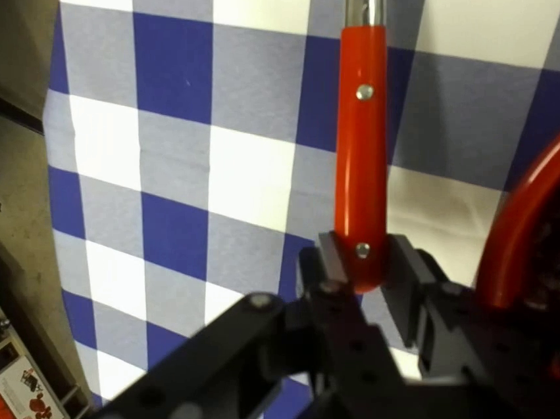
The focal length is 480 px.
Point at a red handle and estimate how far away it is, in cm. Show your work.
Location: (360, 161)
Edge pixels: (359, 292), (362, 26)
Apparent span = sqrt((362 - 359)^2 + (292 - 26)^2) = 266 px
Actual span ≈ 8.7 cm
Distance from the camera = focal length * actual span / apparent span = 480 * 8.7 / 266 = 15.7 cm
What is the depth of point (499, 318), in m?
0.123
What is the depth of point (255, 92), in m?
0.203
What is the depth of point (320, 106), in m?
0.194
